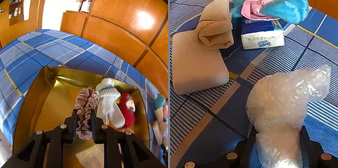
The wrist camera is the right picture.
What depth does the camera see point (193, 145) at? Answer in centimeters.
The camera is 10.8 cm from point (193, 145).
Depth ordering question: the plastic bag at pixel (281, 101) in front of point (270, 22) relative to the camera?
yep
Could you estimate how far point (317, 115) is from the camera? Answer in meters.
About 0.133 m.
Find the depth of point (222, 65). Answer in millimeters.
141 mm from the camera.
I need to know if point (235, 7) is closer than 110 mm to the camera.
nope
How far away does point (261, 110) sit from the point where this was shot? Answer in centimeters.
Somewhere near 9.9 cm.
